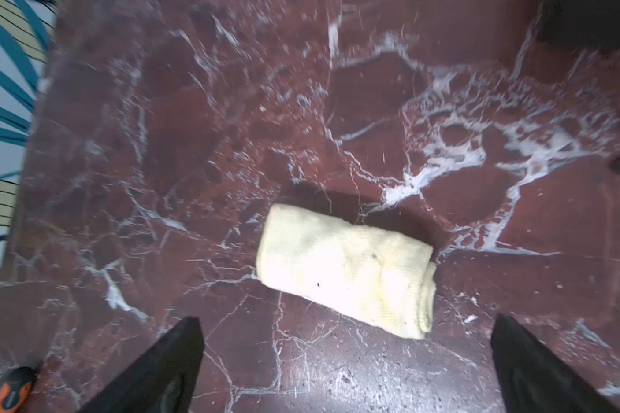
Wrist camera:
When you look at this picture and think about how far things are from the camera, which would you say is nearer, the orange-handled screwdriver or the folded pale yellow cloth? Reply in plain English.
The folded pale yellow cloth.
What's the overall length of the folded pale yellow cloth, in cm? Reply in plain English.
14.4 centimetres.
